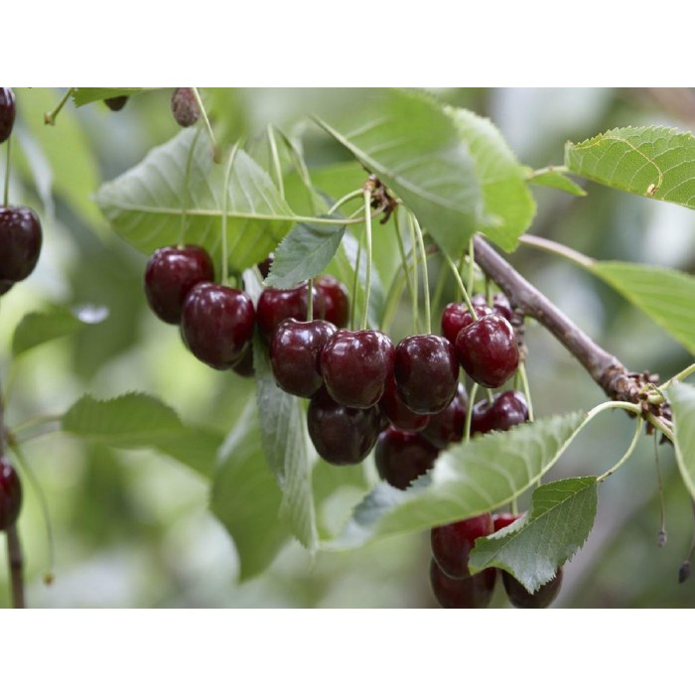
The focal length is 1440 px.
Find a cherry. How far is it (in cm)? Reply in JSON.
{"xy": [216, 324], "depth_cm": 44.0}
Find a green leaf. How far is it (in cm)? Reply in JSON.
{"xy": [464, 481], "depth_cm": 34.9}
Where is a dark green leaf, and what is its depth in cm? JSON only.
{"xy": [542, 533], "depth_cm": 41.4}
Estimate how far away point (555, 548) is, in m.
0.417
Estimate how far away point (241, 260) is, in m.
0.476
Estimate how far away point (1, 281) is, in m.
0.474
